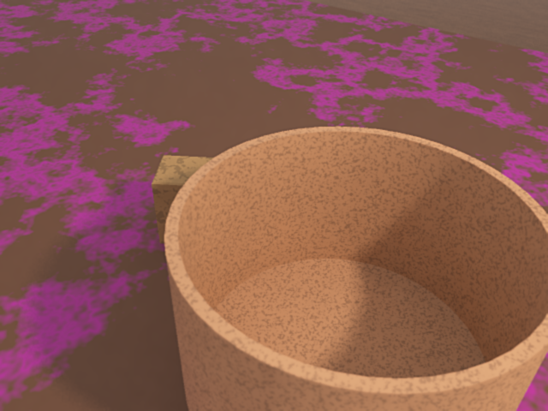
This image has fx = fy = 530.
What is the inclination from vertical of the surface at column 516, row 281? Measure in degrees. 0
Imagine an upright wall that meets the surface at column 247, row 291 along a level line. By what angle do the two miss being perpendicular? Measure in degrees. 0
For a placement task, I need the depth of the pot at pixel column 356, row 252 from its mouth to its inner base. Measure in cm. 7.7
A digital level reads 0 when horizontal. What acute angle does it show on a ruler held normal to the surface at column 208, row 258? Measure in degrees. 0
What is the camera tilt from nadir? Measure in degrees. 53
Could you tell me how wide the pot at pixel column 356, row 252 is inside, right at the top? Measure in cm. 12.8
